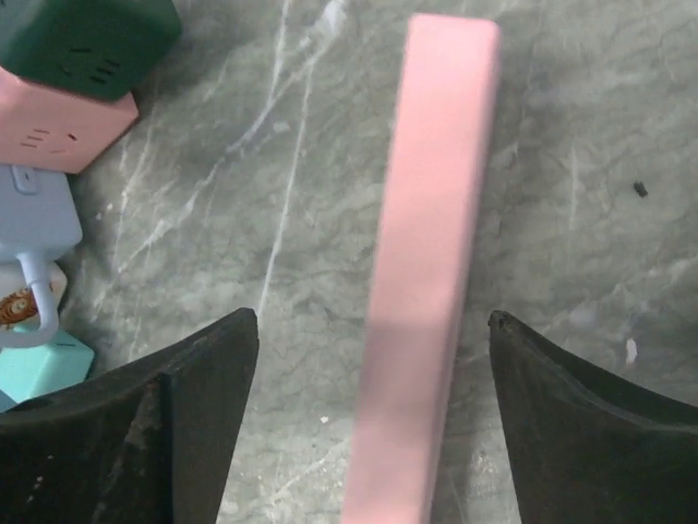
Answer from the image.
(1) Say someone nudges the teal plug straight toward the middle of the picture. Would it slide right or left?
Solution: right
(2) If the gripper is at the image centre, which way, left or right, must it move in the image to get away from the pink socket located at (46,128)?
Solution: right
